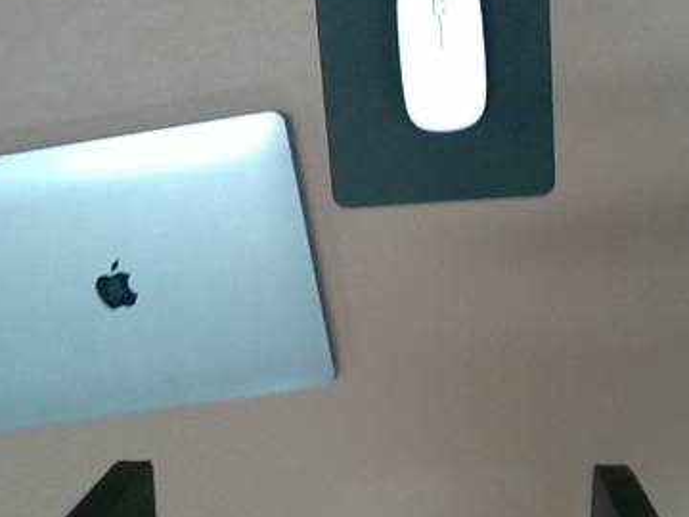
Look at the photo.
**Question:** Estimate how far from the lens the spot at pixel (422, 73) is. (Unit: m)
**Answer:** 0.502 m.

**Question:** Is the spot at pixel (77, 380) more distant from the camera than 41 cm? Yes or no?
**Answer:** Yes.

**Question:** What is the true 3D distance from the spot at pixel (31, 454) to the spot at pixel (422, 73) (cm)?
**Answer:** 44.0 cm.

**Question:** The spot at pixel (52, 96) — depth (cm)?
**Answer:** 55.6 cm.

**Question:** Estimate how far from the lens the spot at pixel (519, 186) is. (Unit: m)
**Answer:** 0.538 m.

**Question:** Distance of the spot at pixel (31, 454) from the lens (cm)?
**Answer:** 63.6 cm.

